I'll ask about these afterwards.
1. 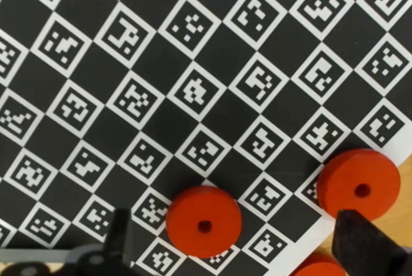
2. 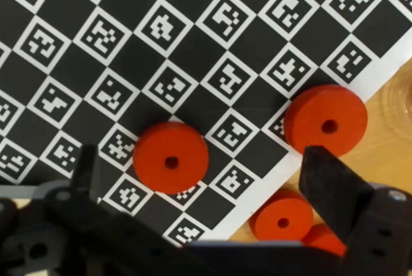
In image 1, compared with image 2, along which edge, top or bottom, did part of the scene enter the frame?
top
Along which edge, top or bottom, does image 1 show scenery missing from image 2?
top
